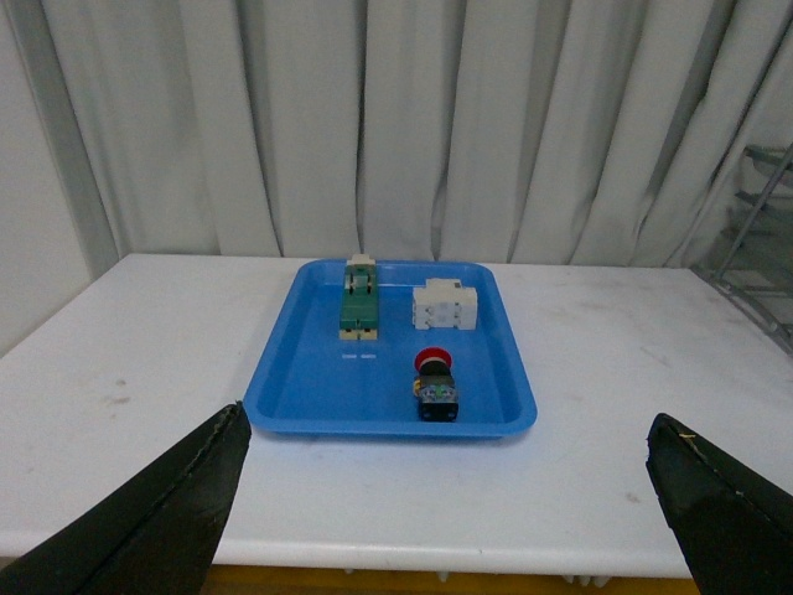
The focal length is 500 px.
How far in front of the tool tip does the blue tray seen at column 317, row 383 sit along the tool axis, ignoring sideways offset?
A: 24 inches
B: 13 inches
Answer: B: 13 inches
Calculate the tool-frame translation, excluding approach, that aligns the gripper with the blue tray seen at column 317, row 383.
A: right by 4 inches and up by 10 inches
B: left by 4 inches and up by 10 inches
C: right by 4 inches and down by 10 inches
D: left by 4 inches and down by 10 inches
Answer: D: left by 4 inches and down by 10 inches
